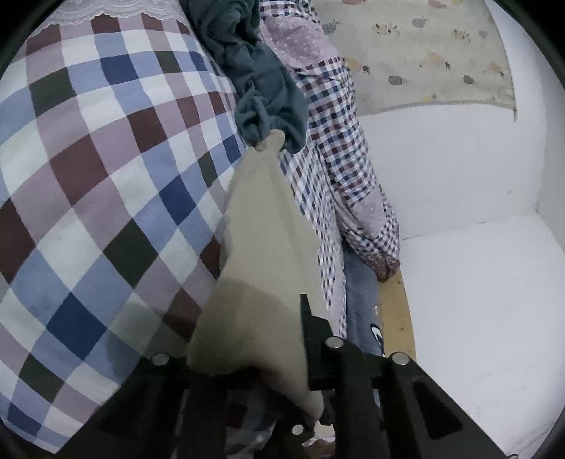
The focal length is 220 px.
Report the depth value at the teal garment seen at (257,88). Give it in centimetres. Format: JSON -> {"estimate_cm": 27.0}
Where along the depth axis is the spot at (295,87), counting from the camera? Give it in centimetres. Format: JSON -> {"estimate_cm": 29.9}
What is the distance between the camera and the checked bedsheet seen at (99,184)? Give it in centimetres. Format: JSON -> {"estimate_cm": 7.1}
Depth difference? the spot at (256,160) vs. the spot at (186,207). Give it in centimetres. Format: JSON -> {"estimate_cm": 10.2}
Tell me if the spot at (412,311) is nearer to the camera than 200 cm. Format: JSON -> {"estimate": true}
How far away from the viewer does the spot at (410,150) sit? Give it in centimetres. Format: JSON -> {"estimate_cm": 114.6}
